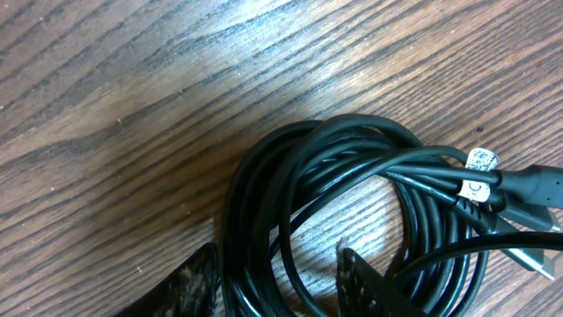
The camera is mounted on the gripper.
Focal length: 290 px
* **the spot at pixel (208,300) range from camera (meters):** 0.09
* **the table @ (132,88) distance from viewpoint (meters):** 0.10
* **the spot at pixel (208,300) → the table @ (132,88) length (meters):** 0.08
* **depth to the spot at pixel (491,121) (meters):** 0.12
